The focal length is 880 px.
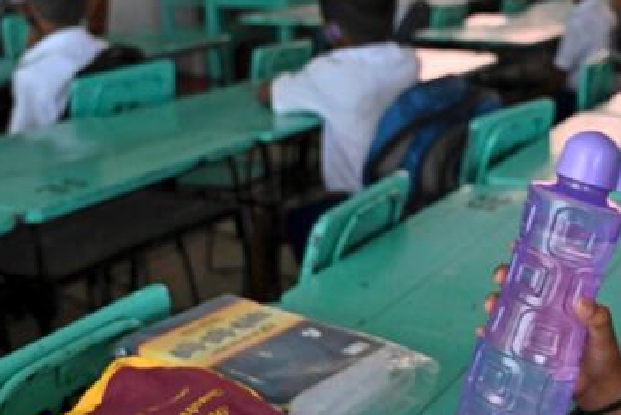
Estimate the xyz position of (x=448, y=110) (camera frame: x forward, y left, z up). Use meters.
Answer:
(2.23, -0.36, 0.25)

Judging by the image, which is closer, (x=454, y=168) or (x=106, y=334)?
(x=106, y=334)

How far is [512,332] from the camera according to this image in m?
1.06

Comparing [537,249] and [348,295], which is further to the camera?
[348,295]

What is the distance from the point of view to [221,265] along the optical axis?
3449 mm

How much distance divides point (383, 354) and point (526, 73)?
346cm

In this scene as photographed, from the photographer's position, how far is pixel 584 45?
3.95 meters

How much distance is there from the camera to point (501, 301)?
3.46 feet

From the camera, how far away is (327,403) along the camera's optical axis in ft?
3.36

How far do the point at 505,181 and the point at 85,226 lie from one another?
1.20 meters

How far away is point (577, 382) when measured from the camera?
0.97 m

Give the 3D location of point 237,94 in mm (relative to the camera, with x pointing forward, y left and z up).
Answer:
(3045, 237, 380)

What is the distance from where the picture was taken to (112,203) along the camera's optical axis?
273 cm

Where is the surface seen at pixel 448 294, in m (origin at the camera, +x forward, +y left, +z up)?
(1.39, -0.22, -0.14)

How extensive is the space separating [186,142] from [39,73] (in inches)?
28.3

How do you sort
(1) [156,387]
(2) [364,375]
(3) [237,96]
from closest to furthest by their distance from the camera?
(1) [156,387] → (2) [364,375] → (3) [237,96]

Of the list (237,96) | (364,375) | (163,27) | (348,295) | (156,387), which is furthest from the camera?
(163,27)

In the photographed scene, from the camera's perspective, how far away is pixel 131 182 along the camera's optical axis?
6.88 feet

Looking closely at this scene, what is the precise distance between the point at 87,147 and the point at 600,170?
5.63 feet

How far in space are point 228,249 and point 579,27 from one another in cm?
188

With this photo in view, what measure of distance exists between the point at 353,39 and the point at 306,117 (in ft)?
0.90

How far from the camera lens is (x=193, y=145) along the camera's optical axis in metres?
2.40

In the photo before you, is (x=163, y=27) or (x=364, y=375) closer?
(x=364, y=375)
